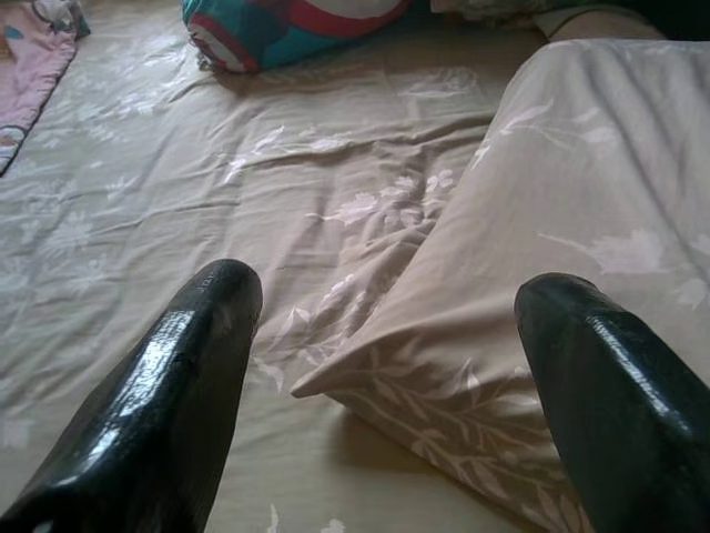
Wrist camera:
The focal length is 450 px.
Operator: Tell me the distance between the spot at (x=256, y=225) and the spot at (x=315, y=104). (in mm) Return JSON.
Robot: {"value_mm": 280}
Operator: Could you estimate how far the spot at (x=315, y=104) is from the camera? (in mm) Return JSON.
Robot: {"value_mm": 765}
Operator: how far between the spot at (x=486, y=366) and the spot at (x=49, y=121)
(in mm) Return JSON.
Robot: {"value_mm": 915}
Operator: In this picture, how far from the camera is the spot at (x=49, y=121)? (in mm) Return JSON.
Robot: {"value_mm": 836}
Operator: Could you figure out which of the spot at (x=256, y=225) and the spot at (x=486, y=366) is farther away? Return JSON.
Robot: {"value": "spot at (x=256, y=225)"}
